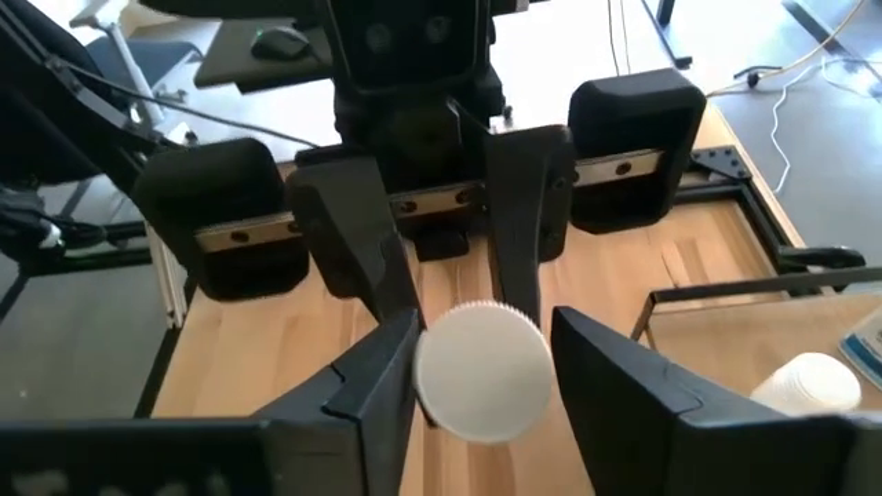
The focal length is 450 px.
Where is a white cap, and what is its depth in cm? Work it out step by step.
Pixel: (483, 360)
Opposite edges: (483, 302), (483, 442)
Span in the image = 442 - 302 = 140 px
Physical span ≈ 2.7 cm
Depth = focal length * physical span / span in the image = 450 * 2.7 / 140 = 8.7 cm
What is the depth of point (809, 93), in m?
1.936
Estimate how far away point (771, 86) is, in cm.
199.4
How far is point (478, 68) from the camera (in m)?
0.158
